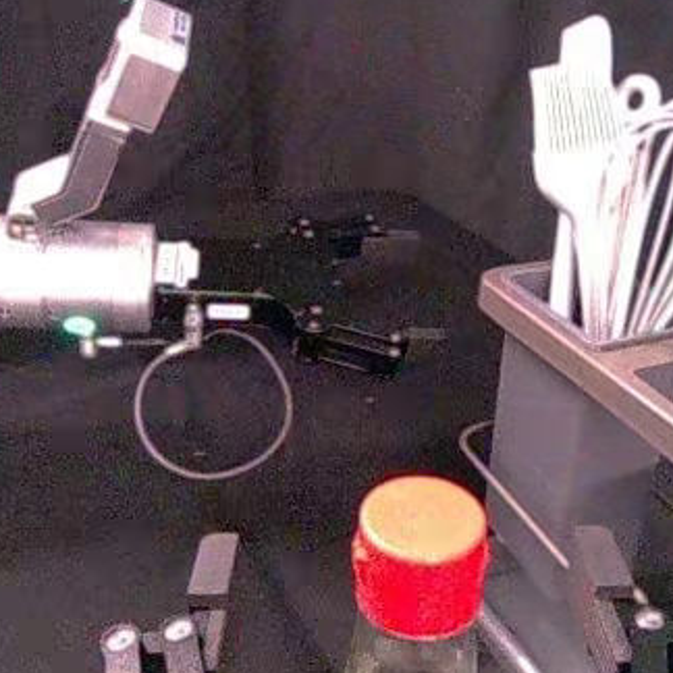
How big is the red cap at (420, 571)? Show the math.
True size ≈ 3.6 cm
Opposite edges: (420, 476), (420, 638)
Size in pixels = 638 - 476 = 162 px
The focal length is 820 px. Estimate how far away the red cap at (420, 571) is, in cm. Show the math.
Distance from the camera = focal length * true size / size in pixels = 820 * 3.6 / 162 = 18.2 cm
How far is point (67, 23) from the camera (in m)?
0.754
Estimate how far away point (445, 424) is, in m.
0.519
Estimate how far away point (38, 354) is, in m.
0.567
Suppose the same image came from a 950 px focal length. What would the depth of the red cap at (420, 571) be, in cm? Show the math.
Distance from the camera = focal length * true size / size in pixels = 950 * 3.6 / 162 = 21.1 cm
